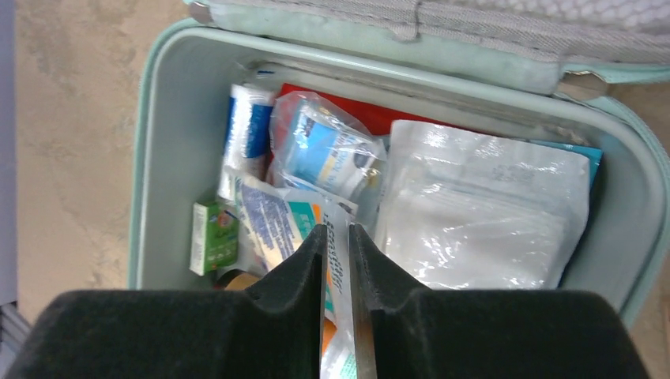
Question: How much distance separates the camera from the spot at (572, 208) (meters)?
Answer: 0.150 m

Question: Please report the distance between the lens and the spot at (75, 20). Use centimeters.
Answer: 34.3 cm

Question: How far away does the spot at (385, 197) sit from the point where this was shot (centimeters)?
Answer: 18.2 cm

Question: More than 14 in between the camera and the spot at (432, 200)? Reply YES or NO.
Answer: NO

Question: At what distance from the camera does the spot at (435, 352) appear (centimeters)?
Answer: 3.1 cm

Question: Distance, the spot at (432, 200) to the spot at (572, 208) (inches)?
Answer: 2.4 in

